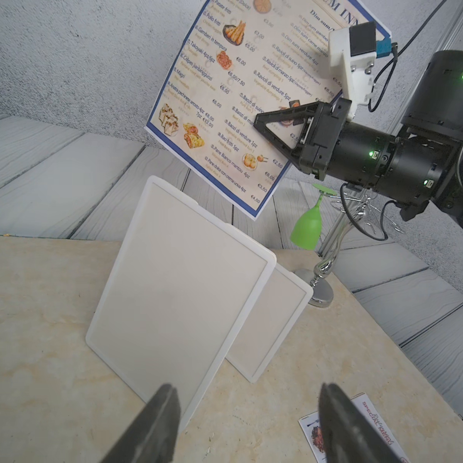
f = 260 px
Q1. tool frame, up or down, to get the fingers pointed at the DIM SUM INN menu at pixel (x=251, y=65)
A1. Up

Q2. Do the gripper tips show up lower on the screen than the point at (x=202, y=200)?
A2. Yes

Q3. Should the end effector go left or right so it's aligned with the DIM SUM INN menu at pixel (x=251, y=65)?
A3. Right

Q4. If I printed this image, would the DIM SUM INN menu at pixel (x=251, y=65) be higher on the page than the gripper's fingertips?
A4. Yes

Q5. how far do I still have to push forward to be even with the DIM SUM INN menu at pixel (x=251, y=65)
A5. 294 mm

